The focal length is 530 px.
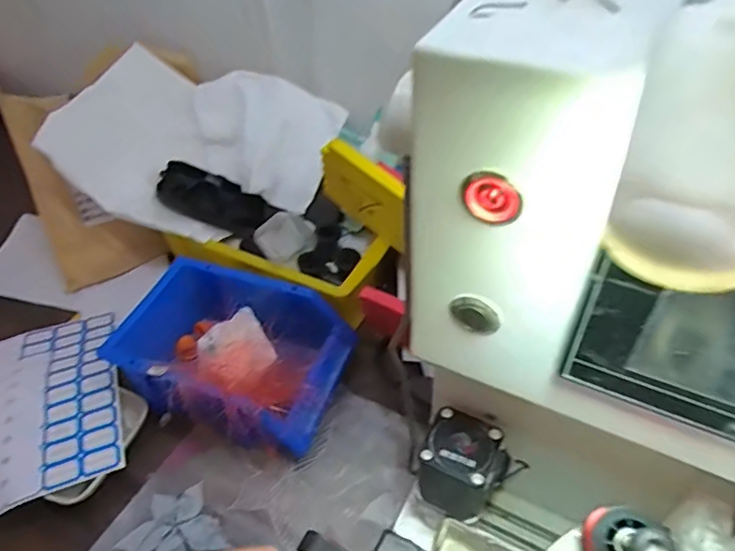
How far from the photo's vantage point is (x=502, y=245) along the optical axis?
0.194 metres

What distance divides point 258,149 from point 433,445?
1.186 ft

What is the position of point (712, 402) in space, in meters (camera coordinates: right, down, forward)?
(0.117, 0.043, 0.186)

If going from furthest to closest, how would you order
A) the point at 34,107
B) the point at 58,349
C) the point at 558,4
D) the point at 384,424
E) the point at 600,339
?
the point at 34,107 → the point at 58,349 → the point at 384,424 → the point at 600,339 → the point at 558,4

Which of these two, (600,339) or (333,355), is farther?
(333,355)

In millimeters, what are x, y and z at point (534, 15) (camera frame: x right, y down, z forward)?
(51, -80, 166)

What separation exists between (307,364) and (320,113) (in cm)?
25.5

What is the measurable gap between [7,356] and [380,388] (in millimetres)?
357

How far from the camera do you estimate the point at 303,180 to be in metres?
0.574

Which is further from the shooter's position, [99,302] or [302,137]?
[99,302]

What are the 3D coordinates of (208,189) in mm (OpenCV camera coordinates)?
(-173, -93, 575)

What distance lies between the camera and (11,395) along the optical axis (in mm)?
458

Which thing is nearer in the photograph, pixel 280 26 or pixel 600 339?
pixel 600 339

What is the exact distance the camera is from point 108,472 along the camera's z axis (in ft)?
1.357

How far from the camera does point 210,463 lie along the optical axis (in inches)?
17.09

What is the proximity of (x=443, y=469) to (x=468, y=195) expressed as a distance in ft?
0.627

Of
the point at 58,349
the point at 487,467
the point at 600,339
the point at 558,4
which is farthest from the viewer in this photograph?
the point at 58,349

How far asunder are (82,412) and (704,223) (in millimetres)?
486

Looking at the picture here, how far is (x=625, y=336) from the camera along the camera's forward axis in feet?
0.608

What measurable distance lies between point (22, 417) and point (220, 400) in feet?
0.634

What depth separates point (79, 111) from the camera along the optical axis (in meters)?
0.535

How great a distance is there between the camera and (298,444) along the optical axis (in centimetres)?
40.9

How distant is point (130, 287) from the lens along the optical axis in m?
0.602
